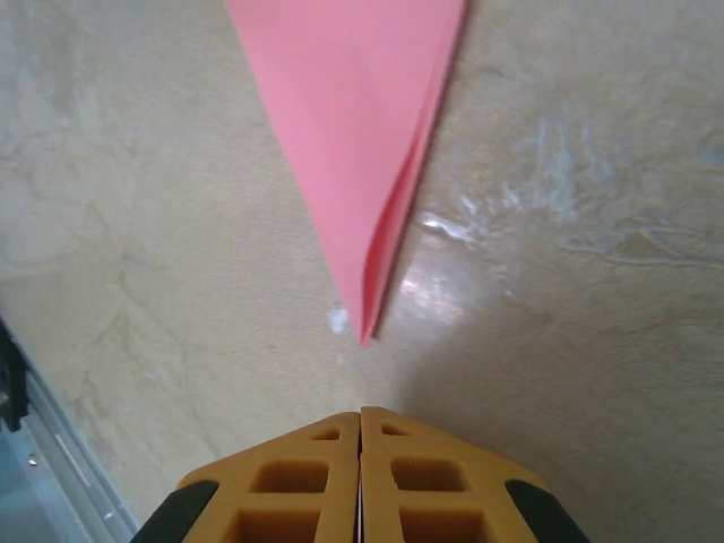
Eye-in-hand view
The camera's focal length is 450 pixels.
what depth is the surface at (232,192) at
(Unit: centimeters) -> 12.1 centimeters, roughly.
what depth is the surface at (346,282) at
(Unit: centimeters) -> The depth is 10.1 centimeters.
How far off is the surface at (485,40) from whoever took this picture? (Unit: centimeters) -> I'd say 7.2 centimeters.
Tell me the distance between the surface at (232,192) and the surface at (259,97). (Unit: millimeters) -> It's about 27 millimeters.
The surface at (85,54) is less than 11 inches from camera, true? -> Yes
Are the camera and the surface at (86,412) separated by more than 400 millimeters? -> No
